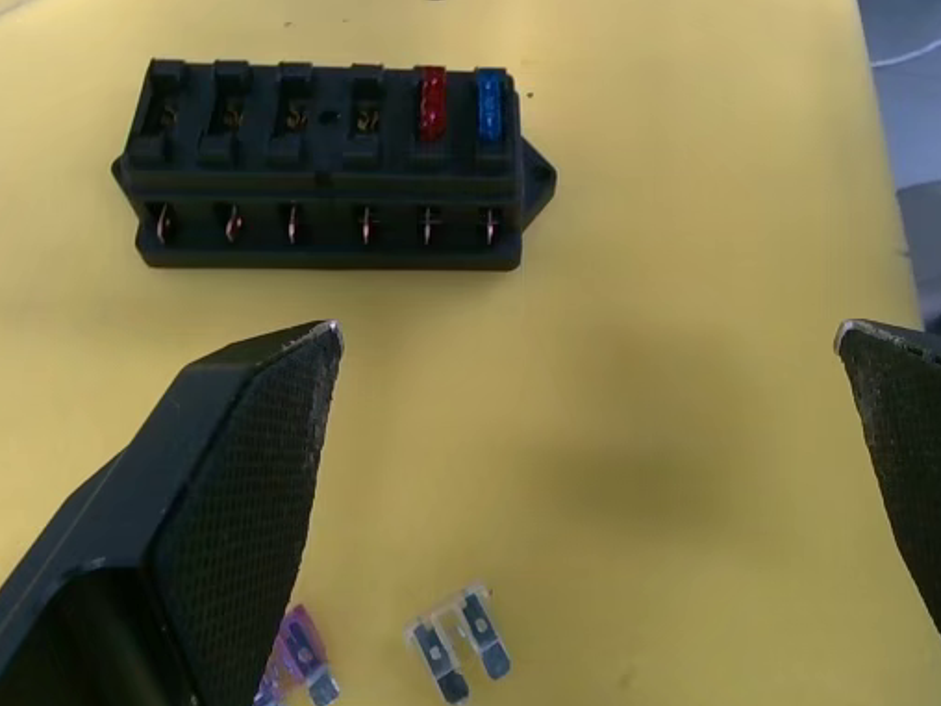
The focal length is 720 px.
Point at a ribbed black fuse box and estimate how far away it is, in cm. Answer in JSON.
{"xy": [288, 163], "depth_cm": 16.1}
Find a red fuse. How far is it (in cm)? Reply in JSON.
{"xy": [432, 113], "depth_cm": 16.6}
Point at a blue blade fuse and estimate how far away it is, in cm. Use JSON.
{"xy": [489, 80], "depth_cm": 17.2}
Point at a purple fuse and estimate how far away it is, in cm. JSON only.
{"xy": [301, 645], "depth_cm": 13.5}
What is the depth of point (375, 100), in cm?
17.1
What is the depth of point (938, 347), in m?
0.08
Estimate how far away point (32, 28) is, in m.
0.21
